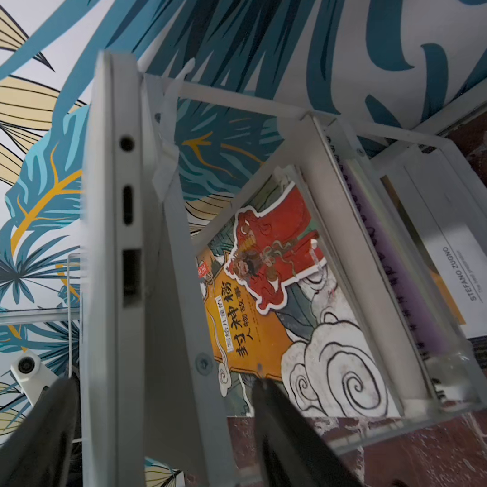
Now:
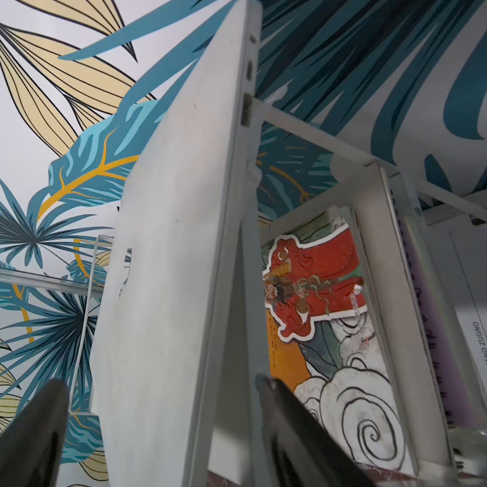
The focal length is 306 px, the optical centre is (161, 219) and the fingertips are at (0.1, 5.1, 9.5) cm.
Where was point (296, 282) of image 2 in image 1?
[262, 252]
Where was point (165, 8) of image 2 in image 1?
[63, 10]
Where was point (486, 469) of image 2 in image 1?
[469, 391]
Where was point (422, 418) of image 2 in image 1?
[396, 356]
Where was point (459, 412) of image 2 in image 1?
[431, 341]
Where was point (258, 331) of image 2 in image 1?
[197, 326]
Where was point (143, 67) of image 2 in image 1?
[62, 75]
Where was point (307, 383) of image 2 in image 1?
[291, 350]
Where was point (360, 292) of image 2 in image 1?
[317, 245]
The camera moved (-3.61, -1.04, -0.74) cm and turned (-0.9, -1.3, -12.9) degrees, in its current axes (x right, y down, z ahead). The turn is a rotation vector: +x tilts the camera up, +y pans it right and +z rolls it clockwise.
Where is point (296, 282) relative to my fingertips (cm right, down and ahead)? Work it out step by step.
Match in image 1: (262, 252)
Lens distortion: small
Without the rotation = (262, 252) rotated by (0.9, 1.3, 12.9) degrees = (260, 270)
Disparity in x = 260 - 296 = -36 px
Pixels from centre = 260 - 161 = 99 px
Depth = (focal length * move right - pixels from centre * move ahead) / disparity = (306 * (-3.61) - 99 * (-0.74)) / (-36) = (-1104.66 - (-73.26)) / (-36) = -1031.4 / (-36) = 28.7 cm
Right of the camera ≈ 12.7 cm
Down from the camera ≈ 5.5 cm
From the fingertips = (right, down, depth) - fingertips = (12.7, 5.5, 28.7) - (0.1, 5.1, 9.5) = (12.6, 0.4, 19.2) cm
Between the fingers? no
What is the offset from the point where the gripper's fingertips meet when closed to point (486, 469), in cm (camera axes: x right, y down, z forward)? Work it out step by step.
Match in image 1: (469, 391)
Lens distortion: small
Without the rotation = (469, 391) rotated by (0.9, 1.3, 12.9) degrees = (433, 454)
Disparity in x = 433 - 486 = -53 px
Pixels from centre = 433 - 161 = 272 px
Depth = (focal length * move right - pixels from centre * move ahead) / disparity = (306 * (-3.61) - 272 * (-0.74)) / (-53) = (-1104.66 - (-201.28)) / (-53) = -903.38 / (-53) = 17.0 cm
Right of the camera ≈ 18.1 cm
Down from the camera ≈ 13.0 cm
From the fingertips = (right, down, depth) - fingertips = (18.1, 13.0, 17.0) - (0.1, 5.1, 9.5) = (18.0, 7.9, 7.5) cm
Between the fingers? no
